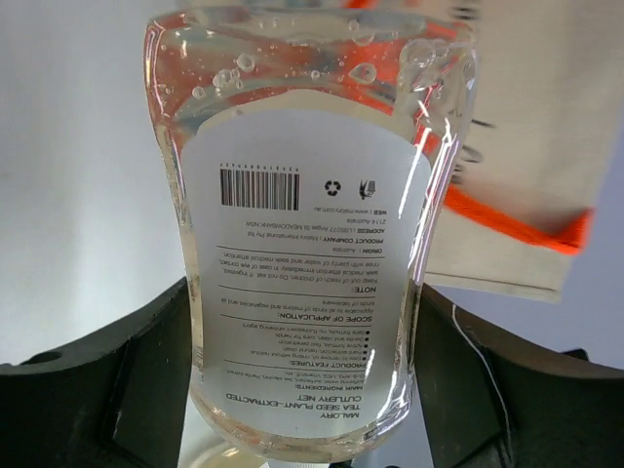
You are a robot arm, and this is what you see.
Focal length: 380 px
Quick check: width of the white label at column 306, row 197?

roughly 5.6 centimeters

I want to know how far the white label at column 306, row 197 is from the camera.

About 9.3 centimeters from the camera.

